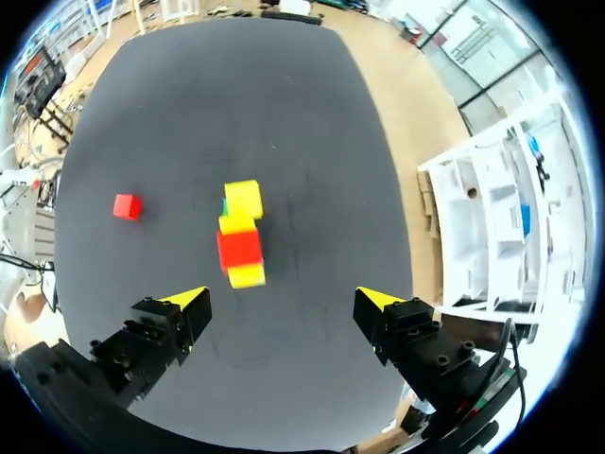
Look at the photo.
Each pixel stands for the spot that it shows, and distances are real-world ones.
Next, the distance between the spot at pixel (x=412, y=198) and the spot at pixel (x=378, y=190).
around 1.134 meters
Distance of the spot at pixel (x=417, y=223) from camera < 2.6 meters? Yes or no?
yes
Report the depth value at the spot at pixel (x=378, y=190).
around 0.310 meters
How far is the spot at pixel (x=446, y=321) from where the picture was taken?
around 1.076 meters
